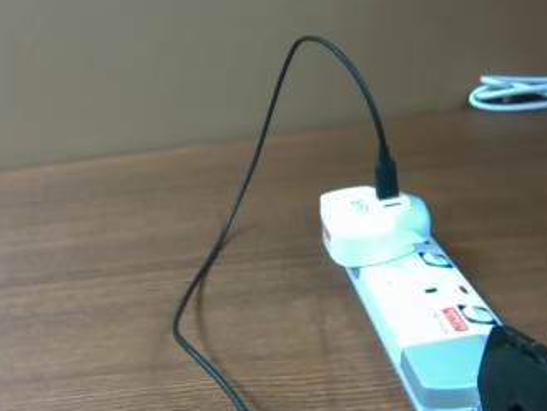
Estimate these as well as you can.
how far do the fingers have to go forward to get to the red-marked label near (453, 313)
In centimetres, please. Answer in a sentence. Along where the gripper points, the separation between its tips and the red-marked label near (453, 313) is 17.1 centimetres.
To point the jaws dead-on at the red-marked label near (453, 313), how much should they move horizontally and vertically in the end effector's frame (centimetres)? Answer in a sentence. To line the gripper up with the red-marked label near (453, 313) in its own frame, it should move 13.2 centimetres to the right and 14.0 centimetres down.
